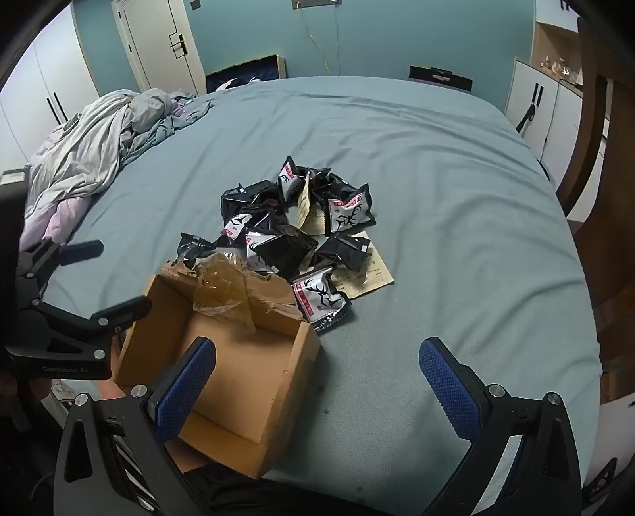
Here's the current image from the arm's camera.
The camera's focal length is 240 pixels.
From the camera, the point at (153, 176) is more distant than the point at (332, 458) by 11.4 inches.
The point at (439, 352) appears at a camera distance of 3.7 inches.
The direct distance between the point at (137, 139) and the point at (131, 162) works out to 3.1 inches.
